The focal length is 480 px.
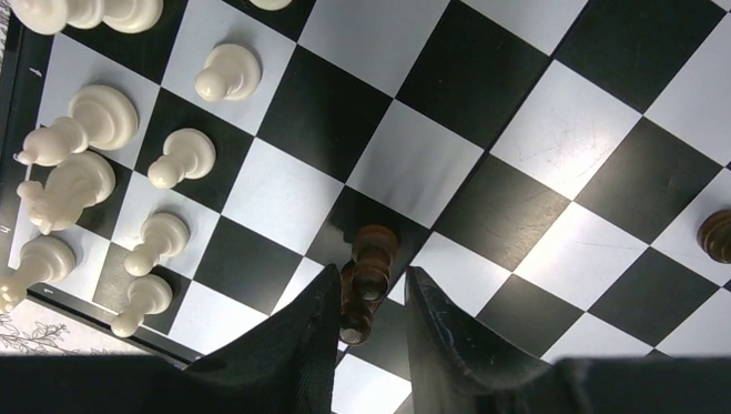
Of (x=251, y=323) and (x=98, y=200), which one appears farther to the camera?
(x=251, y=323)

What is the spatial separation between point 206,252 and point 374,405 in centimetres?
9.3

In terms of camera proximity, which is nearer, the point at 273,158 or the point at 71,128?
the point at 71,128

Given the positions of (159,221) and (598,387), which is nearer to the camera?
(598,387)

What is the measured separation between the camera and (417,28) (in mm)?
131

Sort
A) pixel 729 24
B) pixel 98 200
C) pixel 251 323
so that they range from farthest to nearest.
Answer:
pixel 251 323, pixel 98 200, pixel 729 24

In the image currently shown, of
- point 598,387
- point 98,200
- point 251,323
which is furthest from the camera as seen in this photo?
point 251,323

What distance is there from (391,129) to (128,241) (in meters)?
0.10

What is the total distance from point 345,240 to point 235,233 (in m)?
0.04

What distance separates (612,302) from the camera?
16.3 centimetres

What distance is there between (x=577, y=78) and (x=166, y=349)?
17.9 centimetres

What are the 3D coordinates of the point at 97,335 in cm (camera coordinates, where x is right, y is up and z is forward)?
(-12.1, -5.8, 21.6)

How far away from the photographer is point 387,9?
130mm

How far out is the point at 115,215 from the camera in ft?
0.55

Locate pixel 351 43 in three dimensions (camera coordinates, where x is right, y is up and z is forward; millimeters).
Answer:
(-4, 46, 135)

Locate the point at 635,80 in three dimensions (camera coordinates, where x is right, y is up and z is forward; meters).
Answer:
(0.075, 0.035, 0.132)

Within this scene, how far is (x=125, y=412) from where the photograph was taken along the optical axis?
32 millimetres

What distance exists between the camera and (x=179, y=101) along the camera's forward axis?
14.7 cm

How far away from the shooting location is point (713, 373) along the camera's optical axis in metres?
0.03

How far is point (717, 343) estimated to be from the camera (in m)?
0.17

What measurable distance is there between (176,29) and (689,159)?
15.4 centimetres

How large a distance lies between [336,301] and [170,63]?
85 mm

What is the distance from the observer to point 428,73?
5.37 inches
